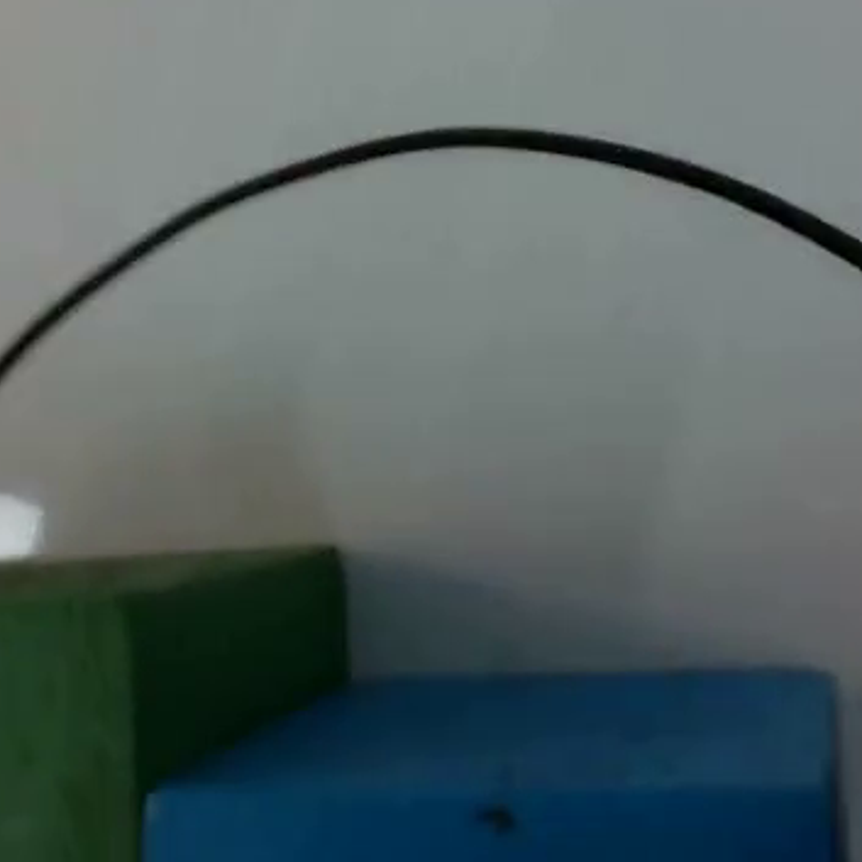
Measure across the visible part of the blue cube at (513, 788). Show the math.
Actual size ≈ 4.8 cm
Edges: (159, 788), (836, 788)
Size in pixels = 836 - 159 = 677 px
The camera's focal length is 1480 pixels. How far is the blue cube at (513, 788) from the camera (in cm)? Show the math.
Distance = focal length × actual size / size in pixels = 1480 × 4.8 / 677 = 10.5 cm
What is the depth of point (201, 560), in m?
0.147
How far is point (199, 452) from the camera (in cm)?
16.3
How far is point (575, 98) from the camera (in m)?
0.155
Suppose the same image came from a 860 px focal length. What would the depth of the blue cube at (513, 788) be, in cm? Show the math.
Distance = focal length × actual size / size in pixels = 860 × 4.8 / 677 = 6.1 cm
